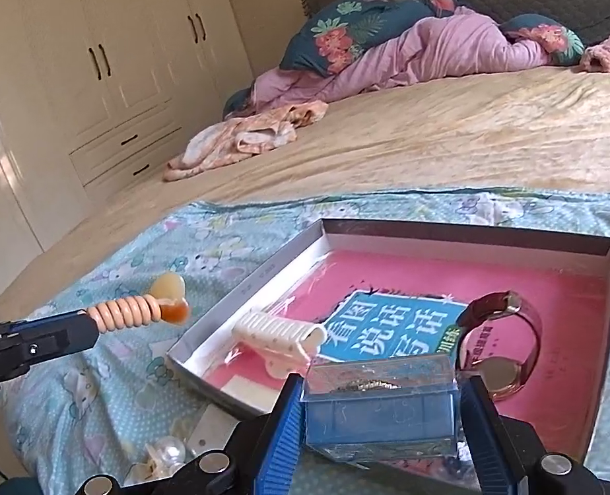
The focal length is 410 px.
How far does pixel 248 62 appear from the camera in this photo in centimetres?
292.4

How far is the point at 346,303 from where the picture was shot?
1.165 feet

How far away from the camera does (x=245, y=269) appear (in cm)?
47.3

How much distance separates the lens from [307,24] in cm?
142.1

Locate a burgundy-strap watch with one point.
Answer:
(504, 340)

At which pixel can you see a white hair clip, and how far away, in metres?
(276,344), 0.283 metres

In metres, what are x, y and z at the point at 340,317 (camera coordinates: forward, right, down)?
(0.339, 0.029, 0.059)

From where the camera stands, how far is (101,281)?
2.063 feet

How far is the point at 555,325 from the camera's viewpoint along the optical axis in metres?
0.243

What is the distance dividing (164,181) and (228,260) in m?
0.865

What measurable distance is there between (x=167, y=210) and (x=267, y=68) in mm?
2329

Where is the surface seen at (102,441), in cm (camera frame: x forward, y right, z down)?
(30.8, -19.4, 16.7)

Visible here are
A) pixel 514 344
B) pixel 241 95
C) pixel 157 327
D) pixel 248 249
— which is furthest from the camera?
pixel 241 95

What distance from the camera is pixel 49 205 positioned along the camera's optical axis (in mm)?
1915

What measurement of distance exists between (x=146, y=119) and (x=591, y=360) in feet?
8.553

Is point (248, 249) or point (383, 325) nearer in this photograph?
point (383, 325)

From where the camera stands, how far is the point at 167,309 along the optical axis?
227mm

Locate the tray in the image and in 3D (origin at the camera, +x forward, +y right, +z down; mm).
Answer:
(455, 235), at (347, 134, -12)

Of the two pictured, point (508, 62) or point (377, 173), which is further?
point (508, 62)

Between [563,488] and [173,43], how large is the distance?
290.4cm

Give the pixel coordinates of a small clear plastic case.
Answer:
(382, 406)
